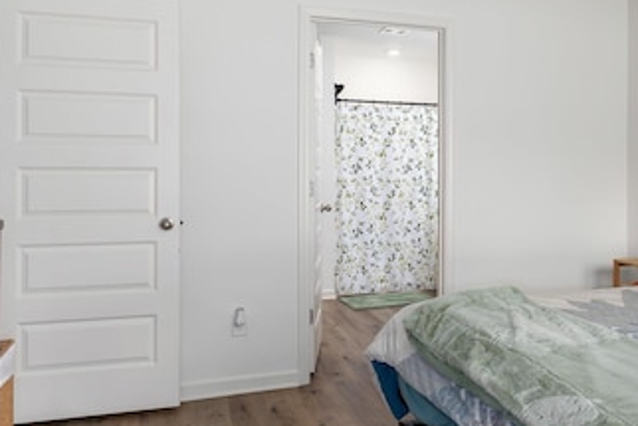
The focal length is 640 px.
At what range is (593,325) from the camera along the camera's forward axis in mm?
1717

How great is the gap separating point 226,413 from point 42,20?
207 cm

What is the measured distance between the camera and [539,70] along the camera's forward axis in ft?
12.8

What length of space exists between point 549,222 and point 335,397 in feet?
5.66

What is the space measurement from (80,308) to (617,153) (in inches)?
129

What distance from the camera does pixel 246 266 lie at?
3630 millimetres

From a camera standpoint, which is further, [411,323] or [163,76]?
[163,76]

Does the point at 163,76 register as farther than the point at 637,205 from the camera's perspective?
No

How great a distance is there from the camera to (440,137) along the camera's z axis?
12.6ft

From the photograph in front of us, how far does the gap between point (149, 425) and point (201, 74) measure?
1.75 metres

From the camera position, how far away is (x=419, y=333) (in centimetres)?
202

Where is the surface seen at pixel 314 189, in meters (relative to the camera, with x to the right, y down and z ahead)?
(-0.01, -0.14, 3.86)

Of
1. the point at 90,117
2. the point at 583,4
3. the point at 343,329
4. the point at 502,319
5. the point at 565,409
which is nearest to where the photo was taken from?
the point at 565,409

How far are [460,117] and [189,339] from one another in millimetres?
1975

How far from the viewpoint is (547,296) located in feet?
7.77

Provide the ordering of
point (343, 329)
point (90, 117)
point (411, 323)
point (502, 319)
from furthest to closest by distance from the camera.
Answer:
point (343, 329), point (90, 117), point (411, 323), point (502, 319)

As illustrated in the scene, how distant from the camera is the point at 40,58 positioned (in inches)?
128

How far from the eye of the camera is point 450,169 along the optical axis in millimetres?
3813

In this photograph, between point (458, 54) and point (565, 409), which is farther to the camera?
point (458, 54)

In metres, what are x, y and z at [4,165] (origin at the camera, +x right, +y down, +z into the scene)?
(-1.41, -0.23, 3.26)

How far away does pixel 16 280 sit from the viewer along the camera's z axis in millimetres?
3312

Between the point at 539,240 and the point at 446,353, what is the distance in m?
2.44

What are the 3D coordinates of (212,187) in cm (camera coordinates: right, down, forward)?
(-54, -14, 357)
